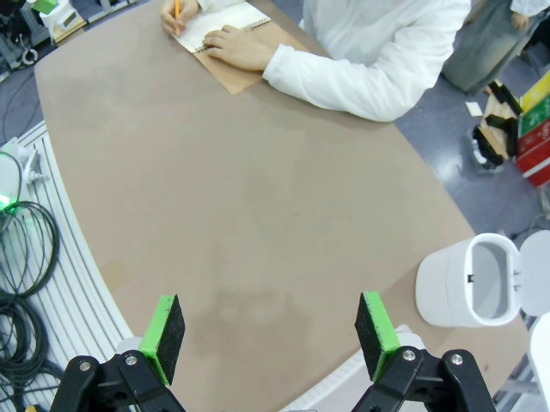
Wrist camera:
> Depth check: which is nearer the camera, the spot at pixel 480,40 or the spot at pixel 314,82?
the spot at pixel 314,82
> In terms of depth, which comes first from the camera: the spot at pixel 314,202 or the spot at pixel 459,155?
the spot at pixel 314,202
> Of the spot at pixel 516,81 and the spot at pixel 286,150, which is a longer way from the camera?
the spot at pixel 516,81
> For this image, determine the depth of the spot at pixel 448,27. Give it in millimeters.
approximately 437 mm
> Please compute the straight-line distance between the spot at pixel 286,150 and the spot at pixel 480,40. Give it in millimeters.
approximately 1897 mm
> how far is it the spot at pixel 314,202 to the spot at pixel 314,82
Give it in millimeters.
approximately 212 mm
